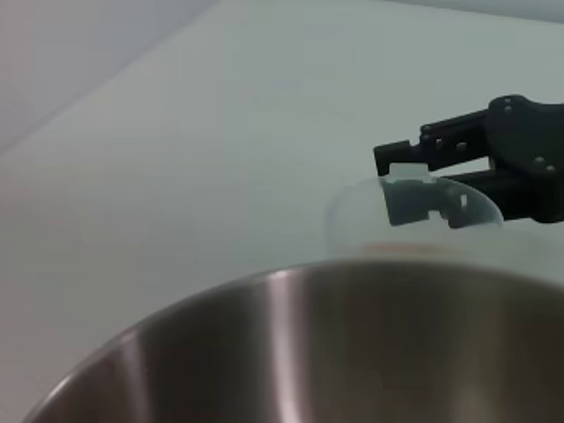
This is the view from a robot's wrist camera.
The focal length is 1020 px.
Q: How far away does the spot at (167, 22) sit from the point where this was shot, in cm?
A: 76.5 cm
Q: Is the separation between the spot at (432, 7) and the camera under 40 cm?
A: no
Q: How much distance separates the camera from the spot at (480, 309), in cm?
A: 35.4 cm
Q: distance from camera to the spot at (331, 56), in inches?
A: 28.9 in
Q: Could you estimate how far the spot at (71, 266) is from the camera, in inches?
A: 20.4 in
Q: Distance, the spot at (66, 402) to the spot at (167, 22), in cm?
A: 50.3 cm
